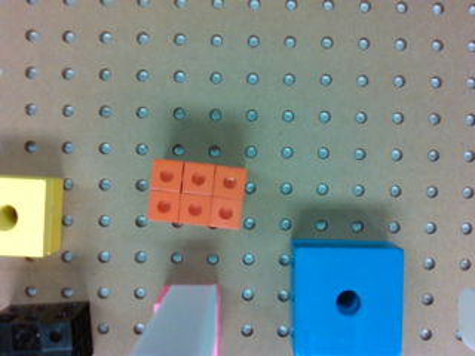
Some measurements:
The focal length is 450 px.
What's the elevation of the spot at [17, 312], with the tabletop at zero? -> It's 1.8 cm up.
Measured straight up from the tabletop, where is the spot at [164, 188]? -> Its height is 3.9 cm.
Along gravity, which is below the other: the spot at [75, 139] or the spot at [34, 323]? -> It's the spot at [75, 139].
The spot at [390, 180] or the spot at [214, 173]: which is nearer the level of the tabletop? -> The spot at [390, 180] is lower.
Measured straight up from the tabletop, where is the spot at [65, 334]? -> It's 3.8 cm up.
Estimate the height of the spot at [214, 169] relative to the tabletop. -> It's 3.9 cm up.
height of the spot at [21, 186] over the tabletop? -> Its height is 3.1 cm.
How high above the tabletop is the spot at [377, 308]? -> Its height is 3.0 cm.
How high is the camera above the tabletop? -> The camera is at 31.9 cm.
